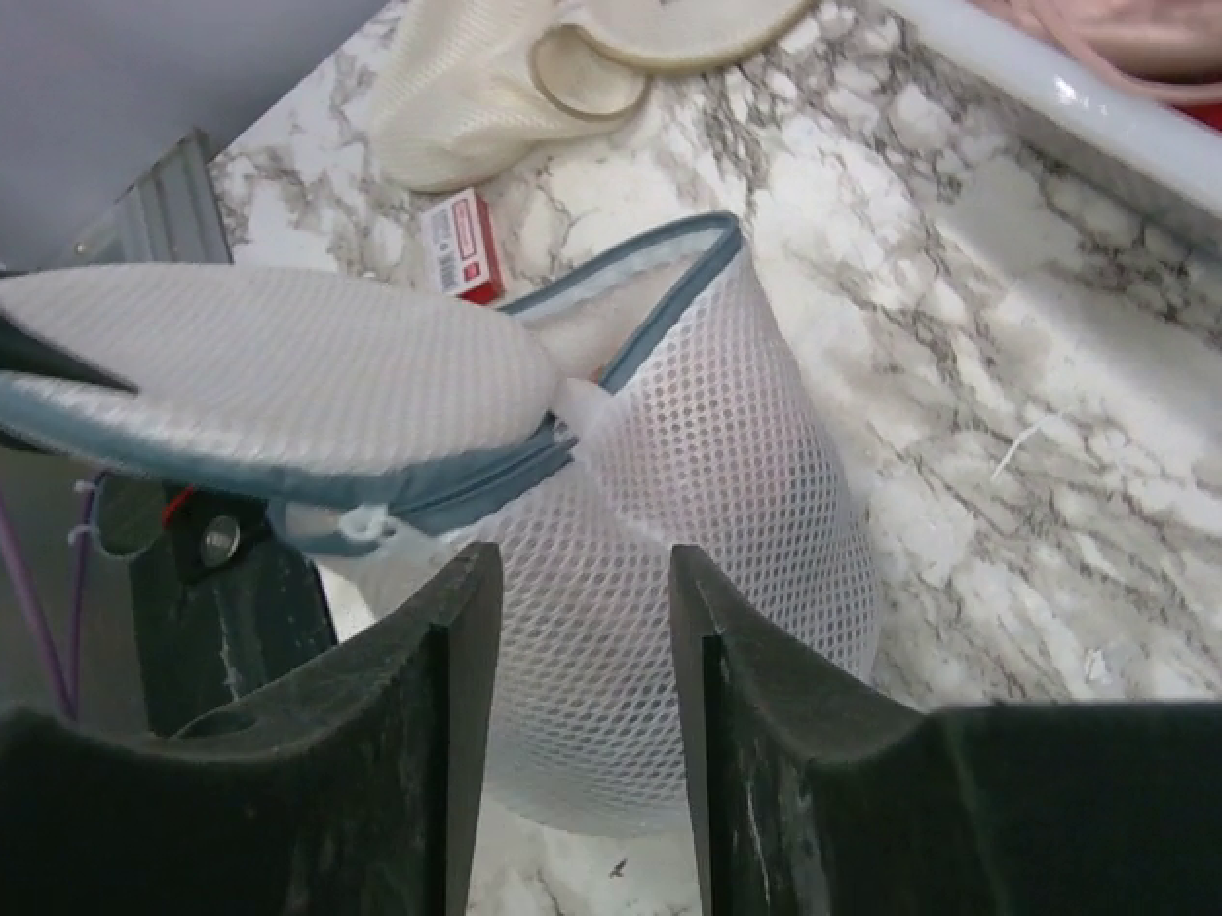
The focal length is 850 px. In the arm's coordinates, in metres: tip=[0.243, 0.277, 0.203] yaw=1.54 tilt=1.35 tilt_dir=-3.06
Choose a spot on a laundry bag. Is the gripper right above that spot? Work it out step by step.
Laundry bag: pixel (581, 427)
Spot straight below the gripper: (829, 706)
Error right in the image ≈ -0.018 m
Error up in the image ≈ 0.047 m
Image right, in the arm's axes = (cos(yaw), sin(yaw)) = (cos(1.54), sin(1.54)) = (0.031, 1.000)
Image up, in the arm's axes = (-sin(yaw), cos(yaw)) = (-1.000, 0.031)
Move = error right × image right + error up × image up = -0.018 × (0.031, 1.000) + 0.047 × (-1.000, 0.031) = (-0.048, -0.017) m
Target = tip + move = (0.243, 0.277) + (-0.048, -0.017) = (0.195, 0.260) m
Distance to move = √((-0.048)² + (-0.017)²) = 0.051 m
Lined up (within 0.02 m)? 0.051 ≥ 0.02, so no
